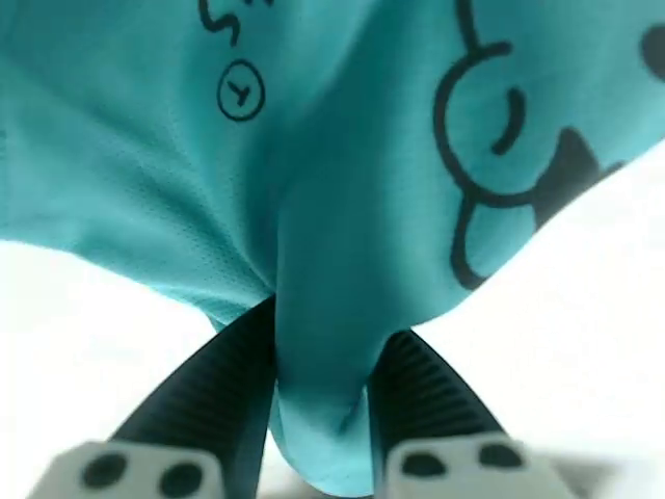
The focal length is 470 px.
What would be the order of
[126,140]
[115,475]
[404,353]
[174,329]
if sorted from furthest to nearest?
[174,329]
[126,140]
[404,353]
[115,475]

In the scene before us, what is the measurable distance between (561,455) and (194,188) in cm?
19.3

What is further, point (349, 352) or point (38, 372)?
point (38, 372)

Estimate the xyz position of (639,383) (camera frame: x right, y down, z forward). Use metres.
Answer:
(0.120, 0.054, 0.190)

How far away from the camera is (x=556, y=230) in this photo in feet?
0.519

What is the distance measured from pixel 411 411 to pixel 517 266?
92 millimetres

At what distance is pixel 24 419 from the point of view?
0.200 metres

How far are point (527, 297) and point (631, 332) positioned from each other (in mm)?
45

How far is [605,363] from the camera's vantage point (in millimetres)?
185

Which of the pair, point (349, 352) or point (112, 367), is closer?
point (349, 352)

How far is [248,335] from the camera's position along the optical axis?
115 mm

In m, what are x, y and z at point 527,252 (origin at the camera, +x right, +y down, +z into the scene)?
(0.063, 0.001, 0.162)

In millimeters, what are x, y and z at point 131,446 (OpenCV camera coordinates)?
(-34, 32, 76)

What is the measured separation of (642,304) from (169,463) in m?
0.169

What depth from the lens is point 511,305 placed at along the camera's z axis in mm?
172

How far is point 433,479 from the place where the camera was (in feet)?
0.231

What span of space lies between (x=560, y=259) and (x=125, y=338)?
16.3 cm

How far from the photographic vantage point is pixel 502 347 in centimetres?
18.1

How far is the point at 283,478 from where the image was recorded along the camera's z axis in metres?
0.217

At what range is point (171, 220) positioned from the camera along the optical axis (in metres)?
0.146

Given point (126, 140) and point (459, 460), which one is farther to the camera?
point (126, 140)

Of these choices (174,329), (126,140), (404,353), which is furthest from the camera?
(174,329)

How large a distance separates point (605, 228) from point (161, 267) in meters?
0.148
